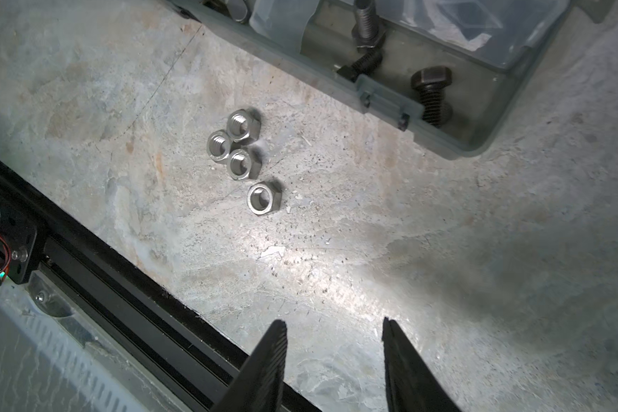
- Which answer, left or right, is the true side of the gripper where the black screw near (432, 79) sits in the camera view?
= right
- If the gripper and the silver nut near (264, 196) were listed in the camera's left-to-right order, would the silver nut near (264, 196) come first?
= yes
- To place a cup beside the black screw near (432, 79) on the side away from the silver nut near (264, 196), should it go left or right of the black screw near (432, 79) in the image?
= right
